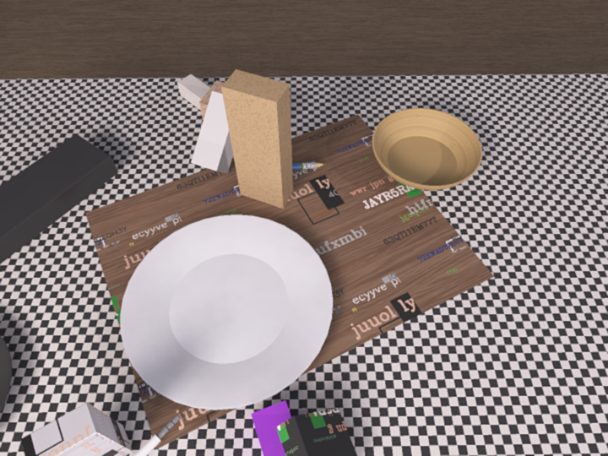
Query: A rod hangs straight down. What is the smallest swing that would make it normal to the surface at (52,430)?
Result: 0°.
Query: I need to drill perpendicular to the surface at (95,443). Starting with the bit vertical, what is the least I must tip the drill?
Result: 90°.
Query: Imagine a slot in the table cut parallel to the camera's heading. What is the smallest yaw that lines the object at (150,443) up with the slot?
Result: 42°.
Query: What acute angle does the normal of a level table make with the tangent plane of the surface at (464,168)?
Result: 45°.
